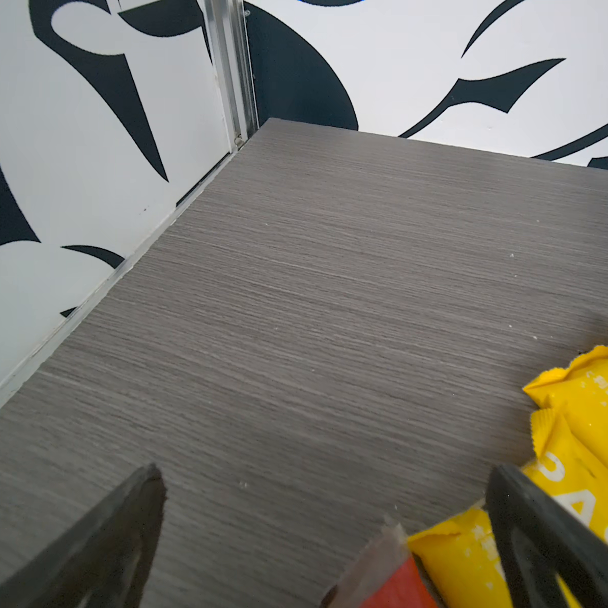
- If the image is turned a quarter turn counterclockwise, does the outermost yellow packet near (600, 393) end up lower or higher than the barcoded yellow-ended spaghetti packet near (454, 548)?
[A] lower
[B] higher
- [B] higher
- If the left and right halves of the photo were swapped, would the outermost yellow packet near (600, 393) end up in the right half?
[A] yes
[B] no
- [B] no
